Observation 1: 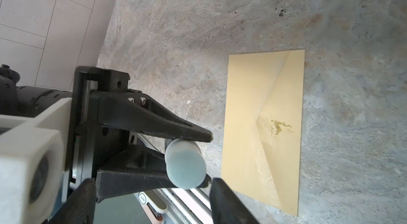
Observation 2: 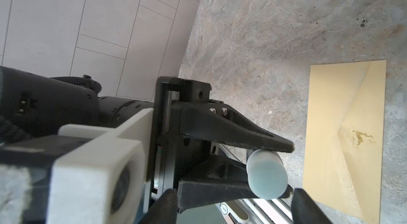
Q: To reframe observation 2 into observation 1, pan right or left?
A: Right.
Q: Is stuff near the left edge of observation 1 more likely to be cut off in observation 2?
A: No.
